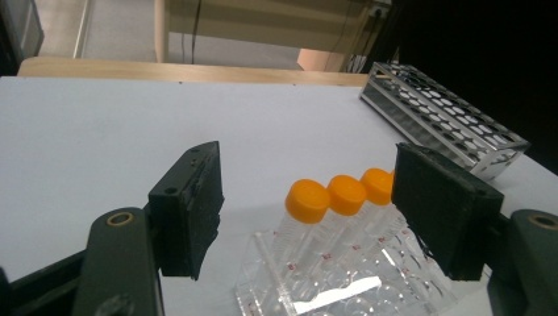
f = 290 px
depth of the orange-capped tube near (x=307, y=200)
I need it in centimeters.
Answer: 13.8 cm
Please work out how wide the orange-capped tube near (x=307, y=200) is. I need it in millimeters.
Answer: 20 mm
